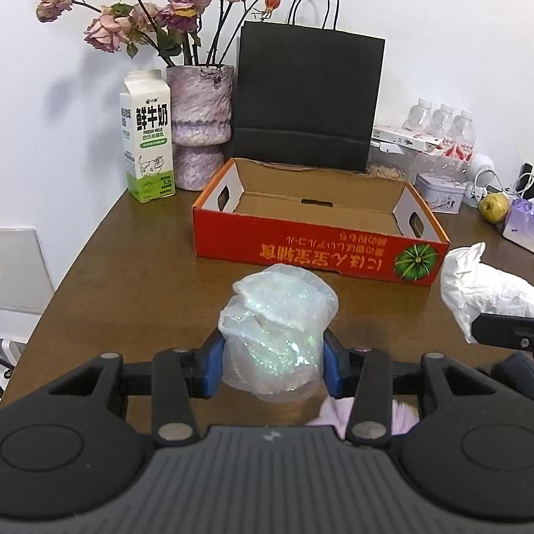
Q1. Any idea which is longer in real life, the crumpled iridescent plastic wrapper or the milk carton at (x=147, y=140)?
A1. milk carton

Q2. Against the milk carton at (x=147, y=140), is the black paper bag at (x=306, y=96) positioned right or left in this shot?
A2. right

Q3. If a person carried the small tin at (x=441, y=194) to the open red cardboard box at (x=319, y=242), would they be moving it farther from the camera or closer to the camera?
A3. closer

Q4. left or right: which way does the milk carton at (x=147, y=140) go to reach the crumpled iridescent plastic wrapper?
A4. right

